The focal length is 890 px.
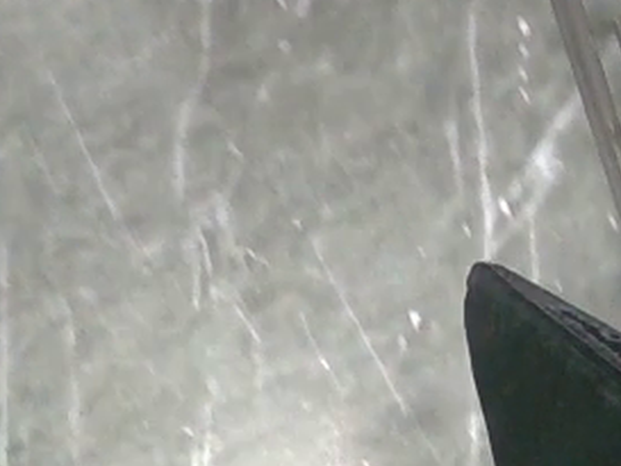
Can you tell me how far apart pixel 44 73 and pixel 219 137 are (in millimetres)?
92

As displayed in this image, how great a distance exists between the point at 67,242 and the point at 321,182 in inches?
5.10

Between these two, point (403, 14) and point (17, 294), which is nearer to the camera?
point (403, 14)

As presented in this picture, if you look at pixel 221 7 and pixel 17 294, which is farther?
pixel 17 294

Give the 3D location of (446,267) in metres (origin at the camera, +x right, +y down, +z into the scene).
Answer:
(0.063, 0.015, 0.430)

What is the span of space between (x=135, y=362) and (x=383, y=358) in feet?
0.401

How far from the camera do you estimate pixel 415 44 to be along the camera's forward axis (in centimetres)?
41.1

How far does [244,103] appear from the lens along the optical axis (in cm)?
41.9

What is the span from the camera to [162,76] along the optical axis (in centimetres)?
41.8

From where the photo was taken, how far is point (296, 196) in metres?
0.426

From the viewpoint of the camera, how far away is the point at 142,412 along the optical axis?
1.479ft

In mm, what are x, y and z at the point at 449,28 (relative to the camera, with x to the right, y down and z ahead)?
(63, -94, 409)

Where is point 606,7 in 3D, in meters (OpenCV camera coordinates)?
(0.131, -0.101, 0.404)

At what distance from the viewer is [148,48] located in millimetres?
416

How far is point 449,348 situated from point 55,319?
0.194 m

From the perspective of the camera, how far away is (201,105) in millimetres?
420

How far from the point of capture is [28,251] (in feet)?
1.436

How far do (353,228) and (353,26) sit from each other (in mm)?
95

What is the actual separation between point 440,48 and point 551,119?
6.0cm

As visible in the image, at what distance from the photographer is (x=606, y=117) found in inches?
16.28
